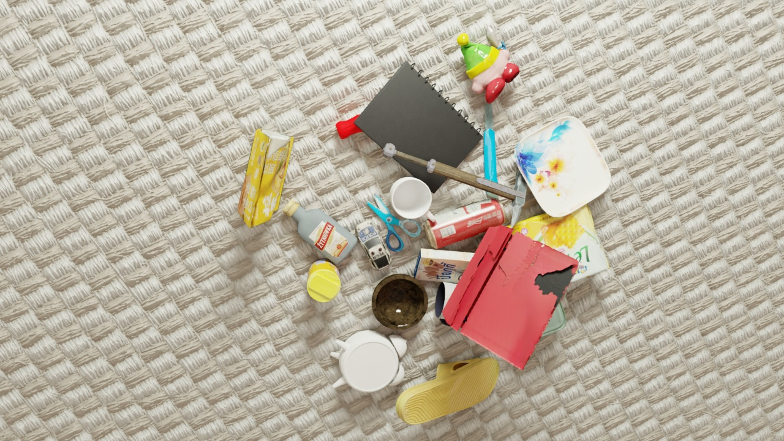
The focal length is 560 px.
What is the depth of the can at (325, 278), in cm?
116.4
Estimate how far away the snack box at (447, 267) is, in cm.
121.1
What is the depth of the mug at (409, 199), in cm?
116.5
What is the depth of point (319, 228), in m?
1.150
